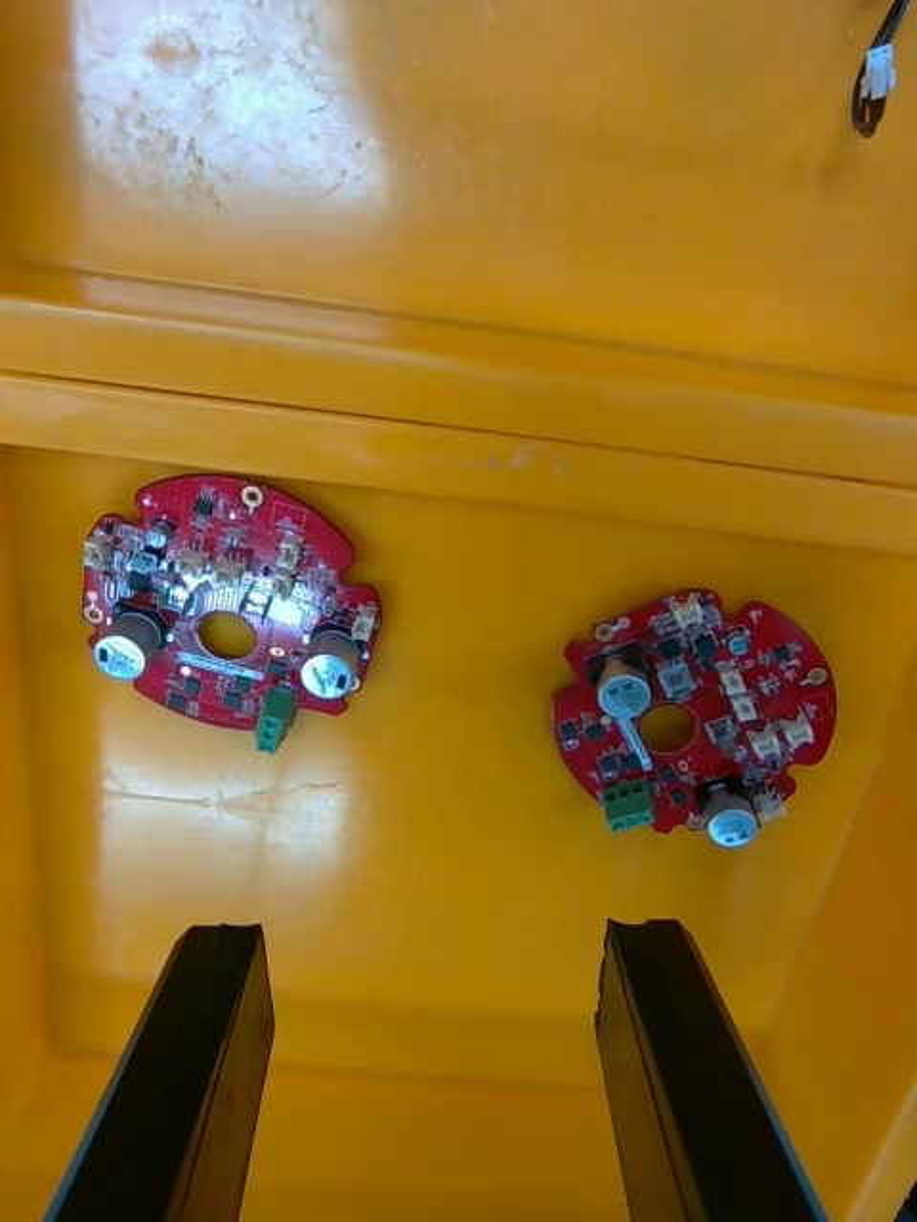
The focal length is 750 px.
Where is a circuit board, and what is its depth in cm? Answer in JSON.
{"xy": [755, 697], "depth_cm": 24.3}
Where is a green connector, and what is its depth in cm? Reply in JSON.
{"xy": [631, 804], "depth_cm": 25.7}
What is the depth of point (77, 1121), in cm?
29.5
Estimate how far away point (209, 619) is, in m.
0.241
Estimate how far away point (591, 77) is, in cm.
19.3
